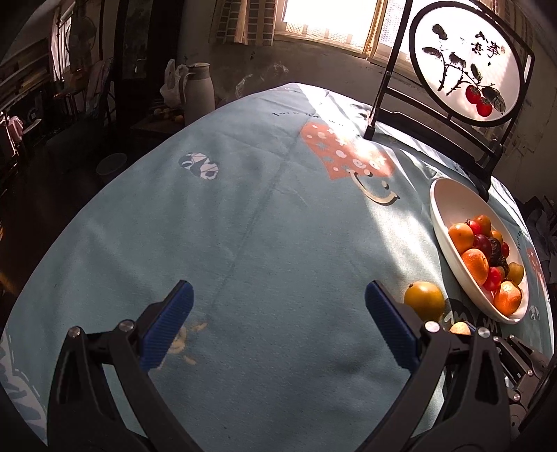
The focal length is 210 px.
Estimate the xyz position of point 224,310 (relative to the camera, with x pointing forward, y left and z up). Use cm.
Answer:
(13.6, 3.8, -6.2)

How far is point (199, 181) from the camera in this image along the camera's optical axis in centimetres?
20.4

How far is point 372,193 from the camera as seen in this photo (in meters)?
0.247

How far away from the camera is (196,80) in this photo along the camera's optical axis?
666 mm

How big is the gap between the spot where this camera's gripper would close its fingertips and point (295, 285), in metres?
0.032

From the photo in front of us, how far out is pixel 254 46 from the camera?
0.844 meters

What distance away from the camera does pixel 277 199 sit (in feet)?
0.680

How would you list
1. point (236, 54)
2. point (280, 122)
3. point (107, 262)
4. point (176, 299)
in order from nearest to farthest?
point (176, 299) → point (107, 262) → point (280, 122) → point (236, 54)

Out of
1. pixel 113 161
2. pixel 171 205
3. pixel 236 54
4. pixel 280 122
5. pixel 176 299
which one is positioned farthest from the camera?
pixel 113 161

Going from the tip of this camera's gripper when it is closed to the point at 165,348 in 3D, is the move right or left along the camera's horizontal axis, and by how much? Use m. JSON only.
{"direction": "left", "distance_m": 0.048}

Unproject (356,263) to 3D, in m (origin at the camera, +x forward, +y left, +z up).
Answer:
(0.176, -0.068, -0.038)

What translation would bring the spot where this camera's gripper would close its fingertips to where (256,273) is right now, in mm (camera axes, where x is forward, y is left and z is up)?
(27, 17, -5)

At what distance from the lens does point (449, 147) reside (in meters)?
0.361

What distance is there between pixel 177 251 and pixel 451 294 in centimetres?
27.2

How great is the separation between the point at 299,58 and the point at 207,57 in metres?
0.559

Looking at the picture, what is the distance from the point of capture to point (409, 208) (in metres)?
0.245

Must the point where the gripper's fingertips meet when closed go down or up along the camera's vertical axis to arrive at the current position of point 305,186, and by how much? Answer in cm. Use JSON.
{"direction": "up", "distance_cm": 7.1}

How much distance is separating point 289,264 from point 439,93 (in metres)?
0.484

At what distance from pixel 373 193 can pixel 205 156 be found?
206 mm

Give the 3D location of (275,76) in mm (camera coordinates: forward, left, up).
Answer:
(841, 16, 676)

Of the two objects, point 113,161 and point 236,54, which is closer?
point 236,54

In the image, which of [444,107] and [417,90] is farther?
[417,90]

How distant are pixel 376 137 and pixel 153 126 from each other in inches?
37.82

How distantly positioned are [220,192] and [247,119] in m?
0.162

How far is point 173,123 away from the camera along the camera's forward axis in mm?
851

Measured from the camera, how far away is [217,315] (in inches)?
5.22

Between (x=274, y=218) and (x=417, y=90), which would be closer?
(x=274, y=218)
